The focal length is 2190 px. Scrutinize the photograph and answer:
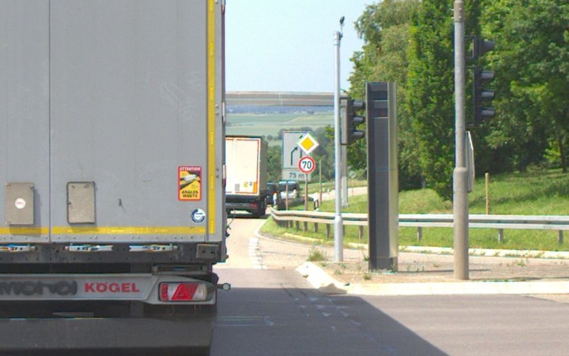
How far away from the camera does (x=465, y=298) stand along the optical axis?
31098 millimetres

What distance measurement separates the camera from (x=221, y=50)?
15009 mm

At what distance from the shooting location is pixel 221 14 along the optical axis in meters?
15.1

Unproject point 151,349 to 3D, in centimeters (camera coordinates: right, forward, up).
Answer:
(-110, 1799, -140)

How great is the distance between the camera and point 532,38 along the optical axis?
237 ft

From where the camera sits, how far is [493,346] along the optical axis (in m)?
22.1

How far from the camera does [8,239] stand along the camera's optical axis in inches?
601

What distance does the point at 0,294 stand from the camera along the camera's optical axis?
15.3m

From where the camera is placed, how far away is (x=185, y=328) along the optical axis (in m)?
15.5

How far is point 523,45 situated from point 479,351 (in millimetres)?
51796

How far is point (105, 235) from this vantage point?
15363 mm

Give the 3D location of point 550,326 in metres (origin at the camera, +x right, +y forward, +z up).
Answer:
(3.02, 25.10, -1.68)

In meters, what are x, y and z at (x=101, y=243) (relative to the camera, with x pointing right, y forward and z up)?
(-1.29, 15.36, -0.45)
